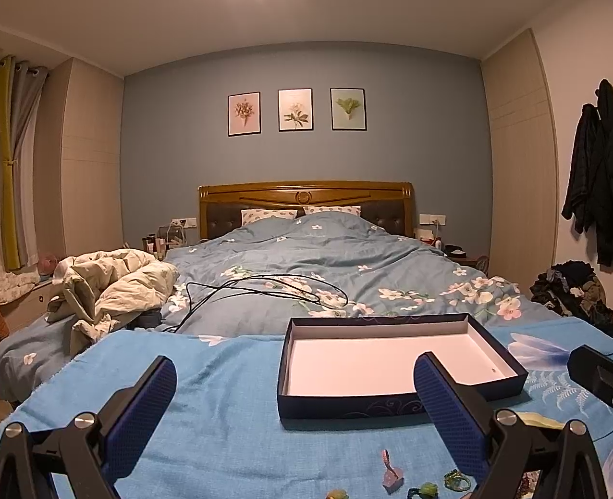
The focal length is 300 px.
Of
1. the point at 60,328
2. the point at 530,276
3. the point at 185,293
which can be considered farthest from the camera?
the point at 530,276

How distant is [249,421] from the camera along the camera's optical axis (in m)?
0.26

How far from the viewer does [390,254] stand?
1.45m

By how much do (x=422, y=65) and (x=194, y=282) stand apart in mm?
2648

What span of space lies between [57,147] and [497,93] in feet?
12.43

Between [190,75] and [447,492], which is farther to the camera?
[190,75]

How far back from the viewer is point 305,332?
17.25 inches

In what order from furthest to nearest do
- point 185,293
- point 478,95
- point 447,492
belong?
point 478,95
point 185,293
point 447,492

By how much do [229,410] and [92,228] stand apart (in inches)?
103.97

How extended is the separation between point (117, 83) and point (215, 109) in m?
1.21

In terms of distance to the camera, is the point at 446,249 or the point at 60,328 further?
the point at 446,249

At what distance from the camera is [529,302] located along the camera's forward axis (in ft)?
2.38

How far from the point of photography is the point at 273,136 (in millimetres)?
2413

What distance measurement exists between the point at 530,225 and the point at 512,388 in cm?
219.6

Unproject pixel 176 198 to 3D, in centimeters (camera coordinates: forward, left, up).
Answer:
(254.4, 120.0, 49.1)

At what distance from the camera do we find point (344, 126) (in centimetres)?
236.8

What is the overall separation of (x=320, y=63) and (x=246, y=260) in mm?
2088

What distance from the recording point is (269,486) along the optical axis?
6.97 inches

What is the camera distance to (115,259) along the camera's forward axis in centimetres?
83.6

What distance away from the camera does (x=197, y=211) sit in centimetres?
255.3

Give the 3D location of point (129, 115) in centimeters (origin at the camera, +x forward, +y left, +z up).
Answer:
(241.6, 178.4, 141.5)

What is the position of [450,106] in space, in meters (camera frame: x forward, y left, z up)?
(2.262, -1.328, 1.331)

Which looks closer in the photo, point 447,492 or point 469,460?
point 469,460
